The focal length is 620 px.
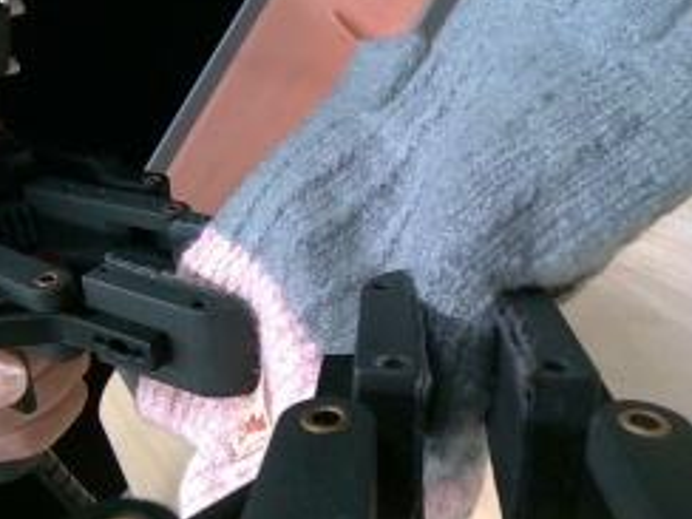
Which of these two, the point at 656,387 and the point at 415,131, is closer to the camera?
the point at 415,131

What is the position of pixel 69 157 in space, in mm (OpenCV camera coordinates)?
(-85, -32, 198)

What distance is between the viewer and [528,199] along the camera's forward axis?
0.302 ft

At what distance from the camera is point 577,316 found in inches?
9.83

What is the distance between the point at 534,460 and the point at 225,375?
81 millimetres

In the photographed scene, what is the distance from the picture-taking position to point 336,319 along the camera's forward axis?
0.124 metres

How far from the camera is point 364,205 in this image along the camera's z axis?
118 mm

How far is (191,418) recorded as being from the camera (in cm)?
15.8

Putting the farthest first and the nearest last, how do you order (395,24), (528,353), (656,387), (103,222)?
(395,24), (656,387), (103,222), (528,353)

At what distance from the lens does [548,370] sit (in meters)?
0.073

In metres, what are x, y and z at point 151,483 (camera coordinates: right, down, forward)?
(-0.129, 0.150, 0.416)

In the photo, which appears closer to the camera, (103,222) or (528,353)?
(528,353)

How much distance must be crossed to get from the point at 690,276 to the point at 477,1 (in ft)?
0.505

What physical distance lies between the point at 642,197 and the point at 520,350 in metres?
0.030

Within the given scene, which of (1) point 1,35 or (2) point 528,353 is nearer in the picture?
(2) point 528,353

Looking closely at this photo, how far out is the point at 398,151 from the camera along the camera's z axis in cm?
12.1

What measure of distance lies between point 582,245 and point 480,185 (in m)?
0.018

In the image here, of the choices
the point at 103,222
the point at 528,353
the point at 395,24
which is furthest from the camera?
the point at 395,24

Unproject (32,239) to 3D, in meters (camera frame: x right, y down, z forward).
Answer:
(-0.090, -0.006, 0.184)

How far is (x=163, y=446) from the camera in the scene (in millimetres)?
426

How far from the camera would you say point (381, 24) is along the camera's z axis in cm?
42.5

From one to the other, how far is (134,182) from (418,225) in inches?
4.49
